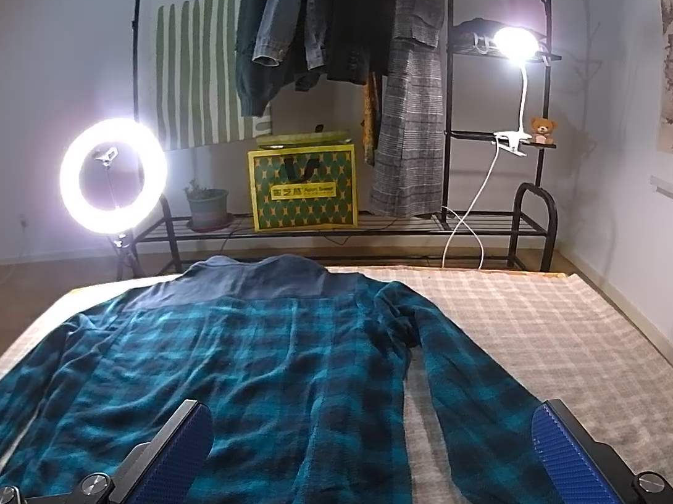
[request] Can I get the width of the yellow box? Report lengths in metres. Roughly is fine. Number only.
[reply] 0.33
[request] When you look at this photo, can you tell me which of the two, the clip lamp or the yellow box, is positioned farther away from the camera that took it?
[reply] yellow box
